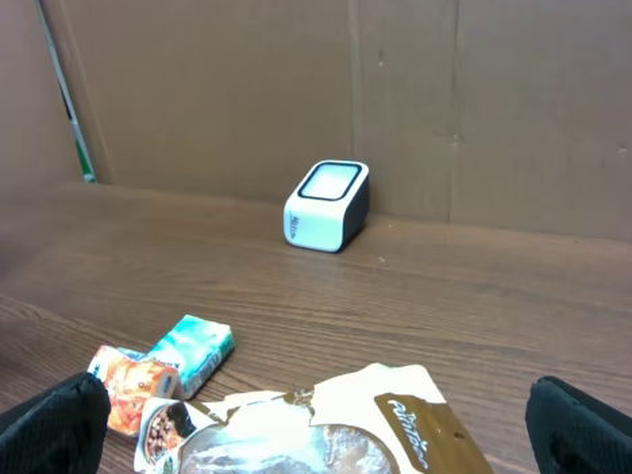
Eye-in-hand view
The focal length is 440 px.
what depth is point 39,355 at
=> 0.427 meters
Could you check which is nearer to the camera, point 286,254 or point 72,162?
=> Point 286,254
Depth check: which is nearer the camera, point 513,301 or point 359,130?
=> Point 513,301
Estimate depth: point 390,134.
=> 0.628 meters
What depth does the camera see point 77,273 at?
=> 0.583 meters
